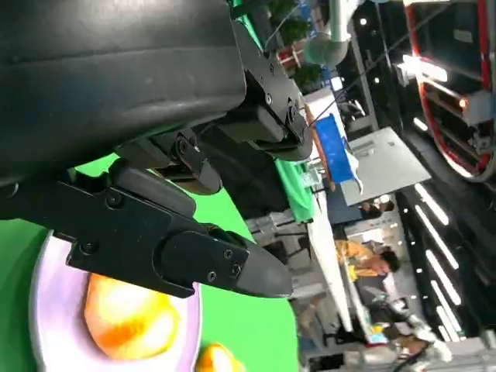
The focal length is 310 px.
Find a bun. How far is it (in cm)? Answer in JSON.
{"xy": [128, 314], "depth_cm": 22.5}
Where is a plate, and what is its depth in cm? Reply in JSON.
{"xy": [46, 310], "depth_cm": 20.0}
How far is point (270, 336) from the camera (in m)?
0.570
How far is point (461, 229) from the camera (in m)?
4.857
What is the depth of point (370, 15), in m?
5.254
